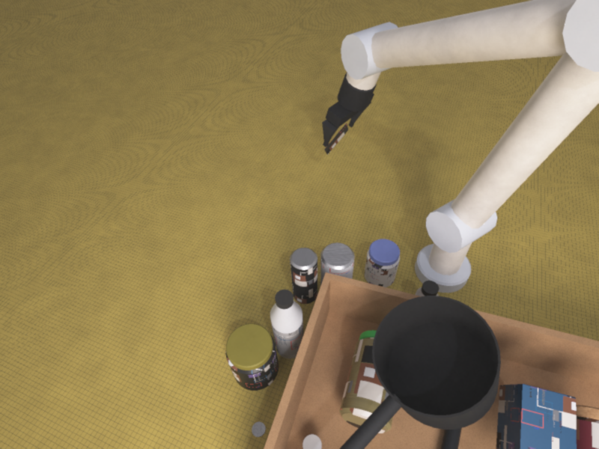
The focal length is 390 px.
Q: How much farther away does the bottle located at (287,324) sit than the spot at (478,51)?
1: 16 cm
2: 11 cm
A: 2
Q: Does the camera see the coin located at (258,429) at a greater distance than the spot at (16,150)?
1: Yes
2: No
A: 2
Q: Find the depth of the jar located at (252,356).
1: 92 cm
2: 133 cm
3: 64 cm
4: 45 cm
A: 3
